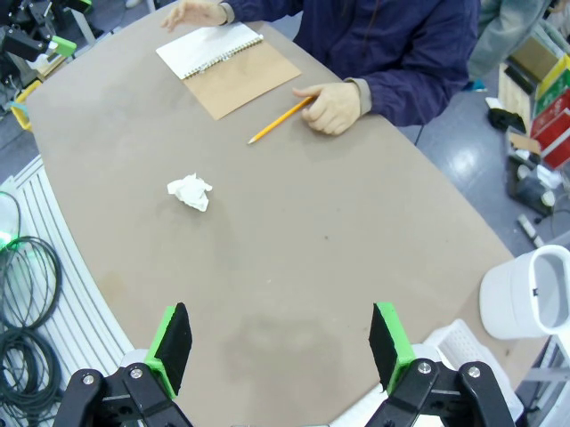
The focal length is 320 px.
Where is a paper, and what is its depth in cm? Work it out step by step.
Position in the image: (191, 189)
Endpoints: (176, 180), (208, 198)
Size in pixels = √((208 - 176)² + (198 - 180)²) = 37 px
Physical size ≈ 5.9 cm
Distance from the camera = focal length · physical size / size in pixels = 320 · 5.9 / 37 = 51.0 cm
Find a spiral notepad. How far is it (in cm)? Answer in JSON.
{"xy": [194, 52], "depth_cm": 63.4}
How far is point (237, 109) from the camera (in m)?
0.582
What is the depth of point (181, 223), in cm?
50.3
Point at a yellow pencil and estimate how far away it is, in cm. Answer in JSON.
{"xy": [262, 133], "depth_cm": 55.8}
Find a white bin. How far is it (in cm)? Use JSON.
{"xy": [523, 295], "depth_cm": 35.8}
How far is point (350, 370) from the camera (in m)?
0.435
